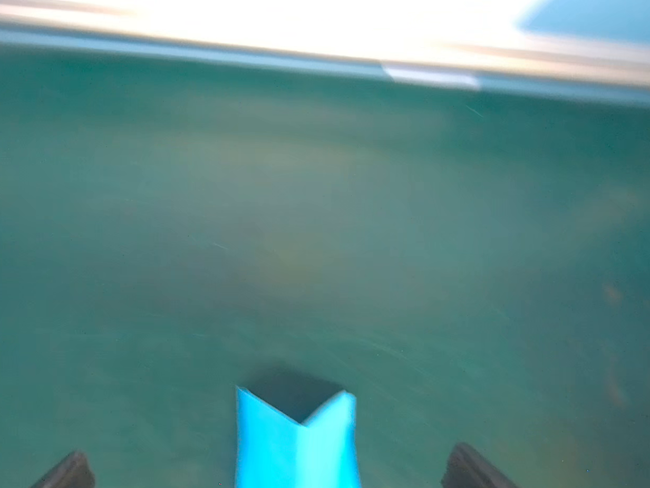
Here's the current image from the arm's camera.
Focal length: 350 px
Prompt: Where along the depth axis is the point at (x=600, y=375), counting from the camera?
Response: ~38.4 cm.

Prompt: What's the 3D distance the point at (x=48, y=411) to the point at (x=177, y=201)?
Response: ~20.1 cm.

Prompt: How much distance separates the camera from the point at (x=448, y=434)?
Response: ~32.2 cm.

